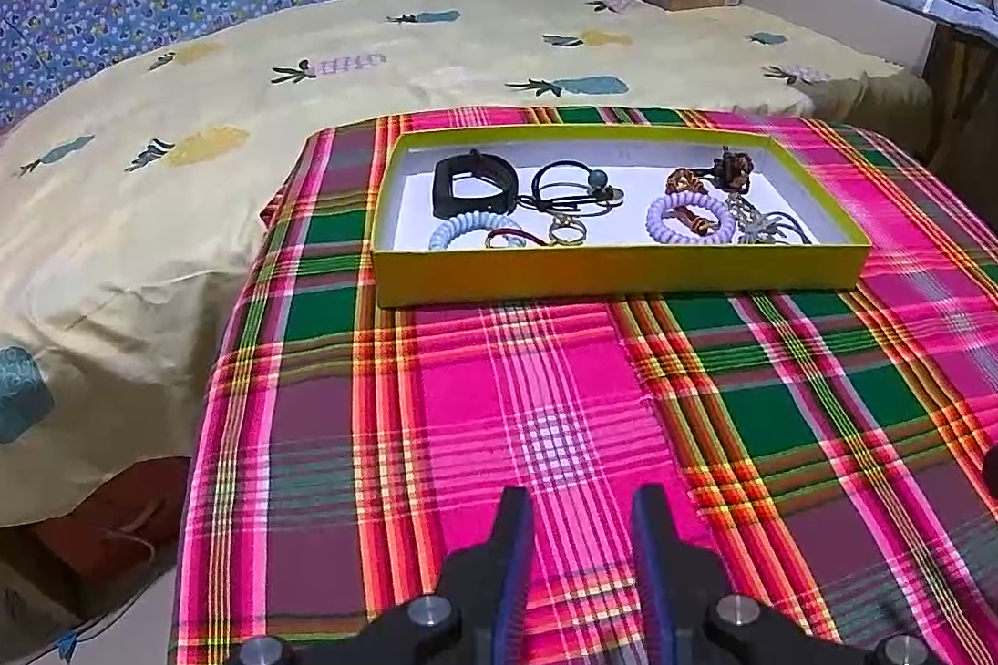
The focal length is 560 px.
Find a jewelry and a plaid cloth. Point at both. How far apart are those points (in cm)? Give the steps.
Jewelry: at (468, 222), depth ≈ 31.7 cm
Plaid cloth: at (817, 436), depth ≈ 23.8 cm
Offset across the image ≈ 20.8 cm
Depth offset = 31.7 - 23.8 = 7.9 cm
Straight-line distance = √(offset across the image² + depth offset²) = √(20.8² + 7.9²) = 22.2 cm
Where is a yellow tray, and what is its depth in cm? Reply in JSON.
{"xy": [621, 260], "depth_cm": 27.3}
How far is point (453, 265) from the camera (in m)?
0.26
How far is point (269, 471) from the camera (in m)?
0.20
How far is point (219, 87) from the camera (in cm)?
72.0
